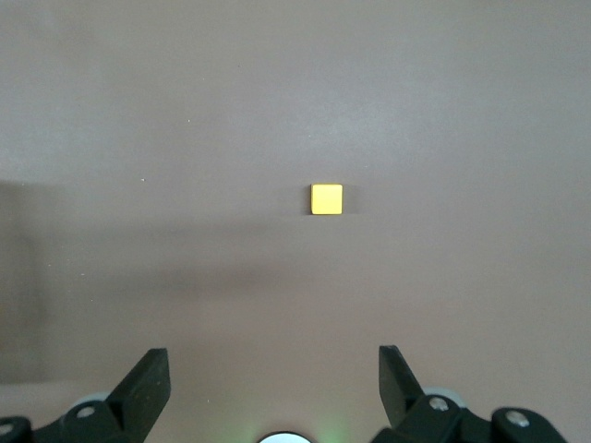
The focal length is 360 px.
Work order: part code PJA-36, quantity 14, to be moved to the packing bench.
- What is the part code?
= PJA-36
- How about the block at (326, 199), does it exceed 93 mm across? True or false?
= false
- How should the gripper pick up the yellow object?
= Centre the fingers over it and close them gently on two opposite sides.
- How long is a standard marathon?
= A standard marathon is about 42.2 kilometres long.
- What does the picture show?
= A small yellow block sits on a plain grey surface, with two black gripper fingers at the bottom of the view.
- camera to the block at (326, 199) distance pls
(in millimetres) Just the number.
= 638
